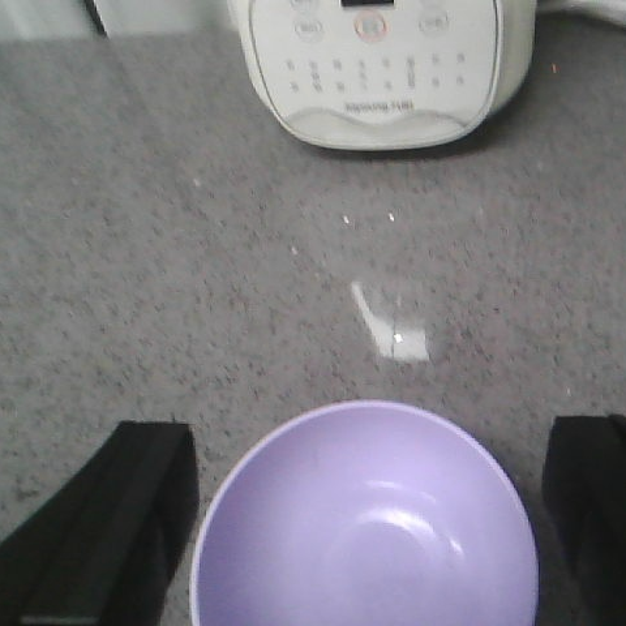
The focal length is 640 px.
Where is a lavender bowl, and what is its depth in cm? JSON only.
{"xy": [368, 514], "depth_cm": 29.8}
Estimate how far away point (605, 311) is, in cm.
36.4
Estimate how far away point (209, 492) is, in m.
0.323
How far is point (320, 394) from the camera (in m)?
0.351
